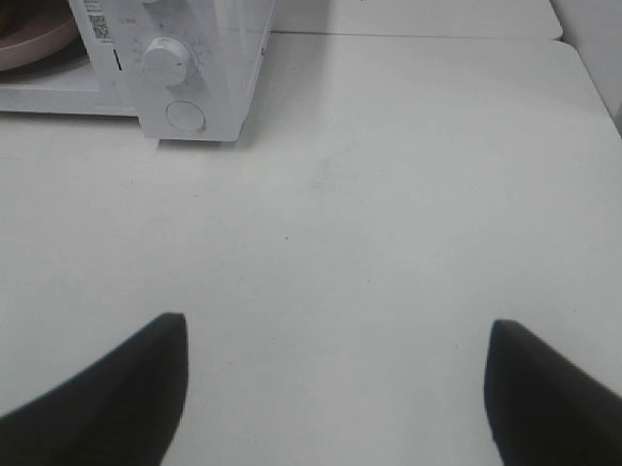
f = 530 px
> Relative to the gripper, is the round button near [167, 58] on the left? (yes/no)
yes
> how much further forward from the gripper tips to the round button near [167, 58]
roughly 14.3 inches
